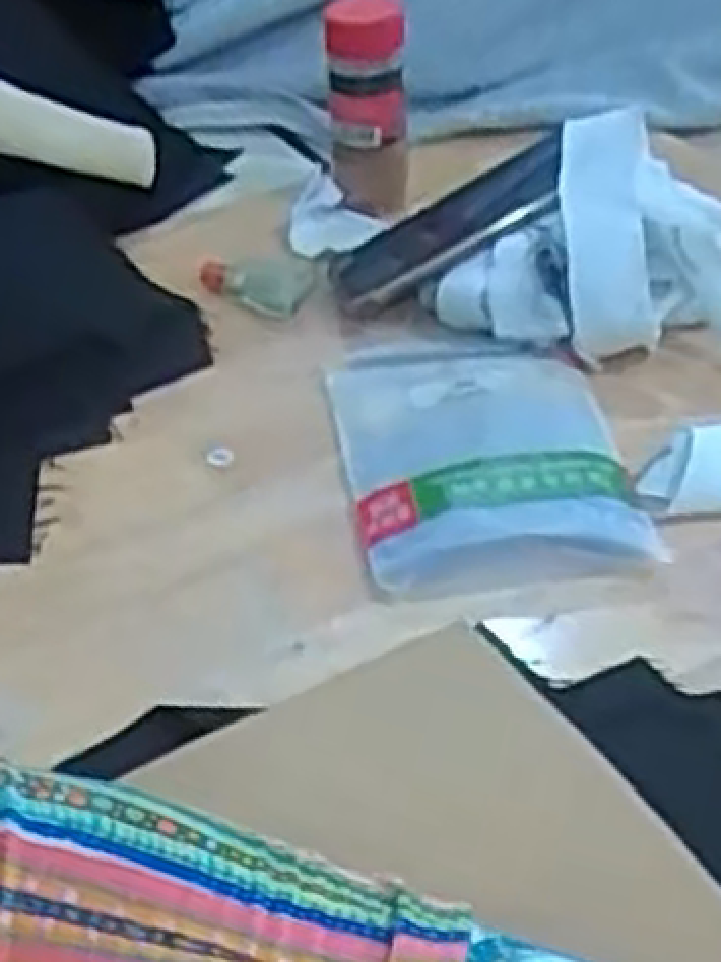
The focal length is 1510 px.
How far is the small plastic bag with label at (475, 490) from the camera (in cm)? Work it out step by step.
Opposite edges: (327, 376), (663, 559)
Real size ≈ 16.4 cm
Size in the image = sqrt((663 - 327)^2 + (559 - 376)^2) = 383 px
Distance = focal length * real size / size in the image = 1510 * 16.4 / 383 = 64.7 cm
